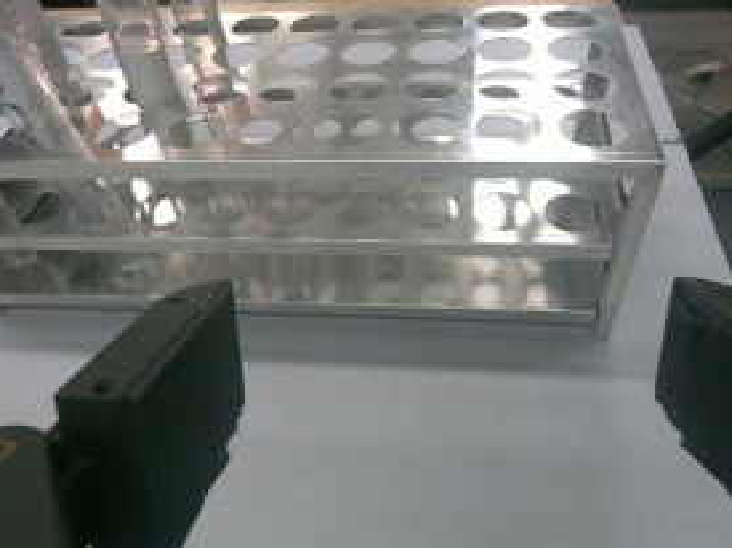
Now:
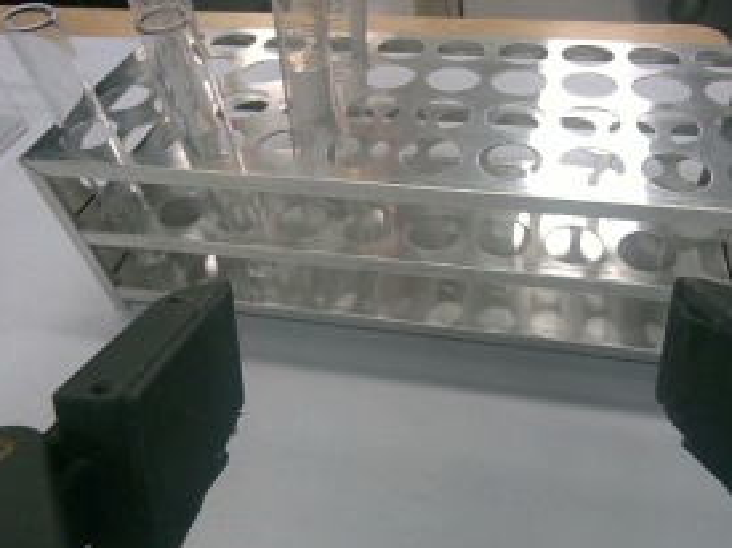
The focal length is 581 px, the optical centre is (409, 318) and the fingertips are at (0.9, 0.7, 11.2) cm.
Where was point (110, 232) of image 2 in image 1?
out of view
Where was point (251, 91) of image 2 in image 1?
[98, 78]
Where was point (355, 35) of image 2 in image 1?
[211, 18]
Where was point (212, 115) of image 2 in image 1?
[52, 102]
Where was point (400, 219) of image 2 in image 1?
[290, 197]
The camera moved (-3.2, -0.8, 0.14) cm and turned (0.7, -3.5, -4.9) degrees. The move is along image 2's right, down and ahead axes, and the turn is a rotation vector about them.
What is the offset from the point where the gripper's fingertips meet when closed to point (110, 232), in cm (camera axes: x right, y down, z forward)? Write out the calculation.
In image 1: out of view, so can't triangulate
Depth by eye ≈ 20.9 cm
Right of the camera = (x - centre x) · depth / focal length = (110 - 409) · 20.9 / 581 = -10.8 cm
Down from the camera = (y - centre y) · depth / focal length = (232 - 318) · 20.9 / 581 = -3.1 cm
Offset = (right, down, depth) - fingertips = (-10.8, -3.1, 20.9) - (0.9, 0.7, 11.2) = (-11.7, -3.8, 9.7) cm
Would closing now pinch that exact spot? no
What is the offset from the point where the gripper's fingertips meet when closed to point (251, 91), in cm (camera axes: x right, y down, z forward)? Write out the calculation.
In image 1: (98, 78)
Lens distortion: small
Corrected for the turn = (98, 78) rotated by (-0.7, 3.5, 4.9) degrees = (164, 70)
Parallax in x = 164 - 251 = -87 px
Pixels from centre = 164 - 409 = -245 px
Depth = (focal length · move right - pixels from centre · move ahead) / parallax = (581 · (-3.2) - (-245) · 0.14) / (-87) = (-1859.2 - (-34.3)) / (-87) = -1824.9 / (-87) = 21.0 cm
Right of the camera = (x - centre x) · depth / focal length = (251 - 409) · 21.0 / 581 = -5.7 cm
Down from the camera = (y - centre y) · depth / focal length = (91 - 318) · 21.0 / 581 = -8.2 cm
Offset = (right, down, depth) - fingertips = (-5.7, -8.2, 21.0) - (0.9, 0.7, 11.2) = (-6.6, -8.9, 9.8) cm
Would closing now pinch that exact spot? no
